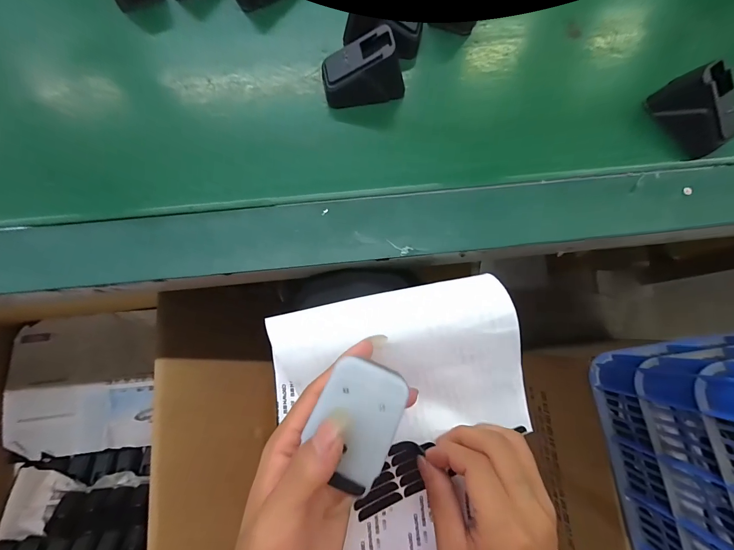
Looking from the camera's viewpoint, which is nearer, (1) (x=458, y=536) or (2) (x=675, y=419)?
(1) (x=458, y=536)

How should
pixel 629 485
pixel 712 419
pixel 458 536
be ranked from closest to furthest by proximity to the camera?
pixel 458 536 < pixel 712 419 < pixel 629 485

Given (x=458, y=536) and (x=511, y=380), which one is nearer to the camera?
(x=458, y=536)

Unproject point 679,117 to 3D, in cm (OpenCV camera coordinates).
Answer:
(26.7, -13.4, 27.8)

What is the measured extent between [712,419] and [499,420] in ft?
0.99

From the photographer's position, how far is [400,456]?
259mm

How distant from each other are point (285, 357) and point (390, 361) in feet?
0.24

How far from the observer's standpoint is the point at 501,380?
261mm

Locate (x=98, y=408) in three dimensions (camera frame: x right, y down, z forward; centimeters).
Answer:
(-53.5, 26.5, 64.9)

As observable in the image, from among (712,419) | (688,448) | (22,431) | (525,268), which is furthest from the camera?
(525,268)

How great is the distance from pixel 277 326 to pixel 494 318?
0.15 metres

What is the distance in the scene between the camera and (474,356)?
0.24 metres

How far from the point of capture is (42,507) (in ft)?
1.99

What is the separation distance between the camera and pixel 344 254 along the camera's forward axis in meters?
0.27

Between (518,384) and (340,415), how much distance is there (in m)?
0.17

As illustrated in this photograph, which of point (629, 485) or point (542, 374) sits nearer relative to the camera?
point (629, 485)

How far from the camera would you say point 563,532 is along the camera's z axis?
2.210ft

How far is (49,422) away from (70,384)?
0.07 meters

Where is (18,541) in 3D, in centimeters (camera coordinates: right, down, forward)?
(-63.4, 48.6, 59.2)

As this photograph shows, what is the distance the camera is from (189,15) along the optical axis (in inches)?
12.94

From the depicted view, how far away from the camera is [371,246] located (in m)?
0.27

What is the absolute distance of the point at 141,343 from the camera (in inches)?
26.84

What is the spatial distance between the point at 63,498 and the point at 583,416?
41.17 inches
